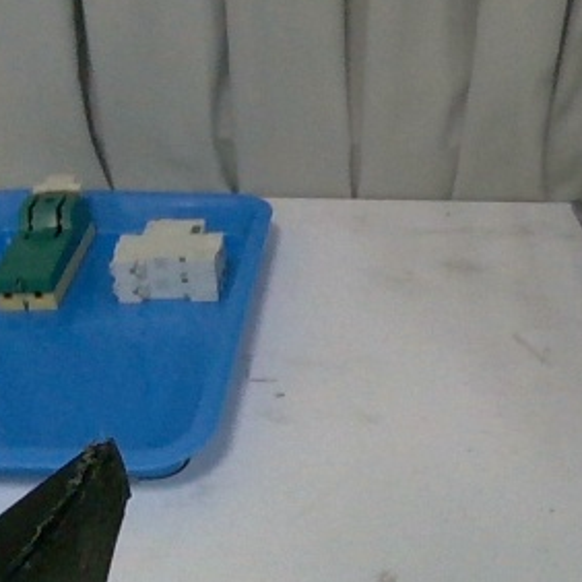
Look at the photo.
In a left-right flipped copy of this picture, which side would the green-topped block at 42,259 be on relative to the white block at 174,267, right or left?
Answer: Right
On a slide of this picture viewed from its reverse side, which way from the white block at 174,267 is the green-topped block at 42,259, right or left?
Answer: Right
